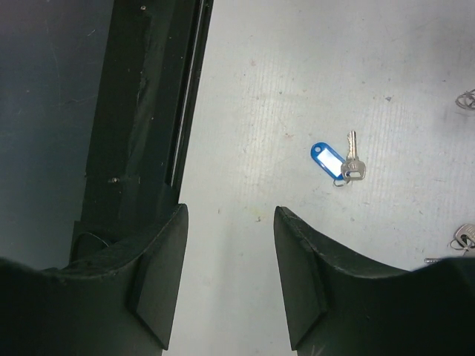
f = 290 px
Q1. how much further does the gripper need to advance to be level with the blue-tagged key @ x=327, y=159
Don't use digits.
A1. Fourteen centimetres.

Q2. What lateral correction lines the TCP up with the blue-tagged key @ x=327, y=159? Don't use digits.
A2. Right: ten centimetres.

